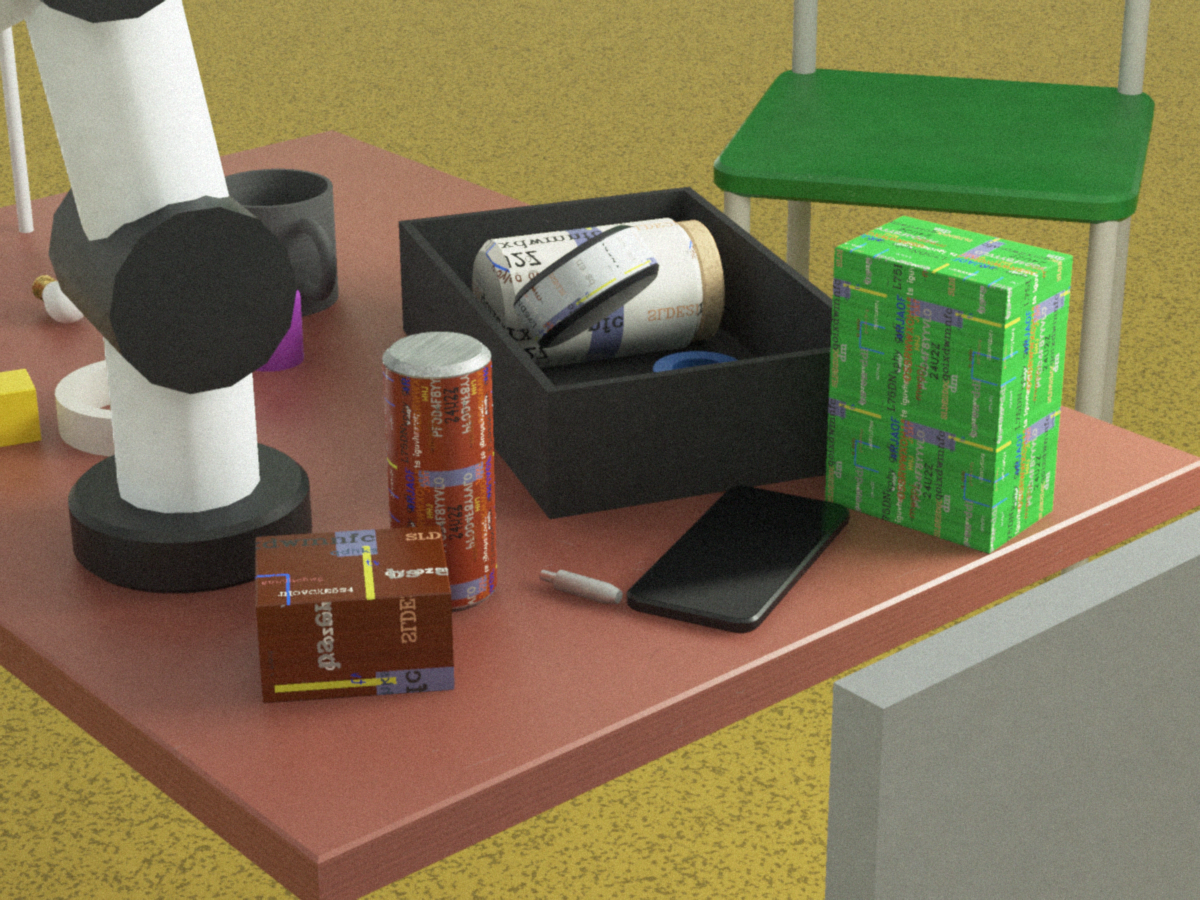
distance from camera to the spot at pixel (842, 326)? It's 4.2 ft away.
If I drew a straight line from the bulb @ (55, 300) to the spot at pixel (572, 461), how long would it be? Close to 1.5 ft.
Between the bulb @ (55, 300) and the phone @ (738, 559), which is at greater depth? It's the bulb.
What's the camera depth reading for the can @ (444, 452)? Its depth is about 3.8 ft.
